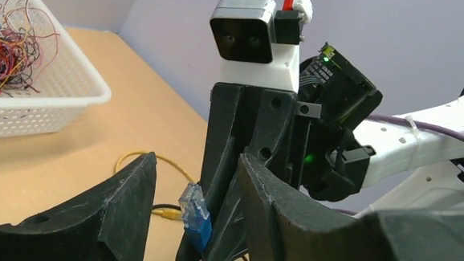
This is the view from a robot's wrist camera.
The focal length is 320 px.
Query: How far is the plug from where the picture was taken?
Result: 6.0 inches
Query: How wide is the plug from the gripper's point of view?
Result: 0.5 inches
